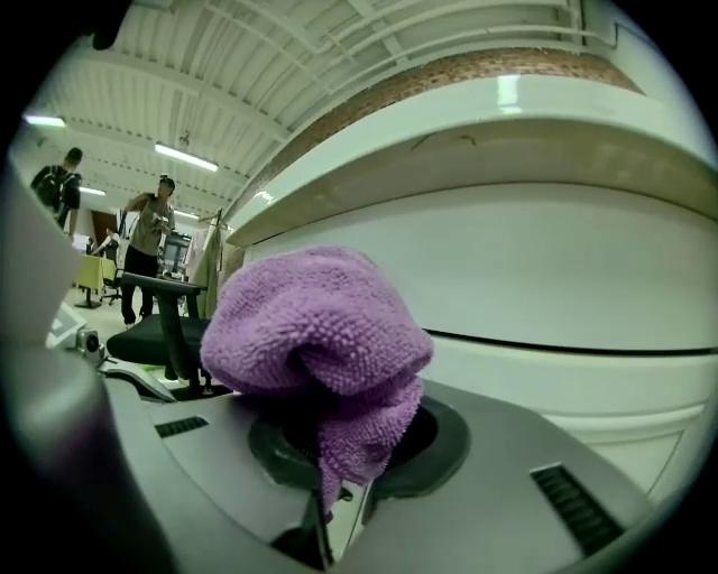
Operator: distance the spot at (x=212, y=233) and the spot at (x=311, y=188)
a) 2.38 metres
b) 4.88 metres
Robot: a
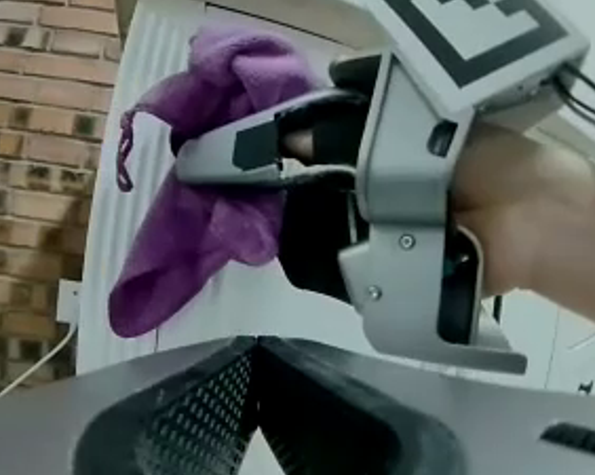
Operator: distance the cloth located at (x=188, y=205) and the spot at (x=298, y=463)
a) 0.03 metres
b) 0.13 metres
c) 0.07 metres
d) 0.26 metres
Robot: b
